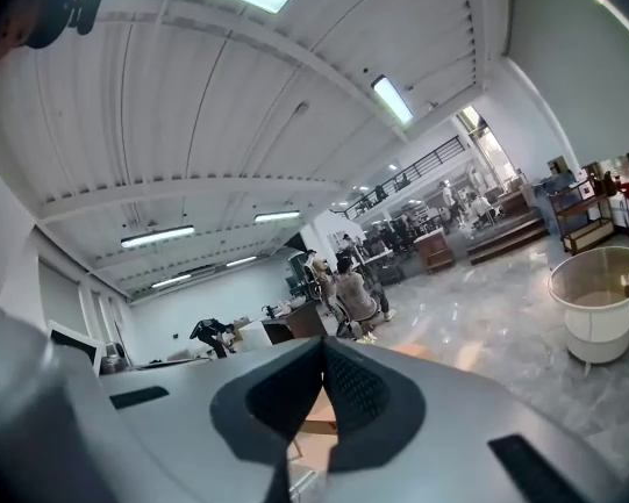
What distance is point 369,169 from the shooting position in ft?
11.725

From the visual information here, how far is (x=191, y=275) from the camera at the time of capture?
454.3cm

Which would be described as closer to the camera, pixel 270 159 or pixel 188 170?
pixel 188 170

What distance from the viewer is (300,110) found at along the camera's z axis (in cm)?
170.6

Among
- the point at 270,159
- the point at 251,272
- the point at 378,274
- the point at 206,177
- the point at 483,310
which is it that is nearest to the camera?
the point at 483,310

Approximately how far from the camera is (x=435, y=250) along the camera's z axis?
2.900 meters

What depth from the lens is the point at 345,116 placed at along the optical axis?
2047mm

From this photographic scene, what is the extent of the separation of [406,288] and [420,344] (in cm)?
182.5

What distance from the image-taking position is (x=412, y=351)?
2.543ft

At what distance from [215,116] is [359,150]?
2.559 meters

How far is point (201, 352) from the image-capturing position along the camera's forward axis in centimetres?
425.5

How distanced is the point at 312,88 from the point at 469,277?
3.127 metres

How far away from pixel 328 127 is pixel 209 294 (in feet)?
16.943

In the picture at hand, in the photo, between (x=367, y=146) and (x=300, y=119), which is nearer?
(x=300, y=119)

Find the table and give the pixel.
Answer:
(313, 422)

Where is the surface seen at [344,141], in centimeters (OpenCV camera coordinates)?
(48.0, -182.9, 258.8)

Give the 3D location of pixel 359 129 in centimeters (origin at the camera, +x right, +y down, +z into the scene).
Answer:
(70.0, -195.2, 240.6)

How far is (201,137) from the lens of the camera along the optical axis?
1.488 metres
